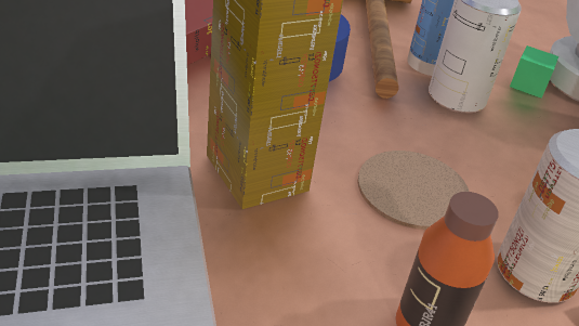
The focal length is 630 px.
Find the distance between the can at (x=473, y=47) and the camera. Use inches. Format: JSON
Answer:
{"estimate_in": 24.0}
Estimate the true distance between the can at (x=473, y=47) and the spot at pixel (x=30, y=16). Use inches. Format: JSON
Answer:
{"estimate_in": 15.5}
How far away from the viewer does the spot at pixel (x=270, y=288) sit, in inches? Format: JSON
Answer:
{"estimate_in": 17.6}
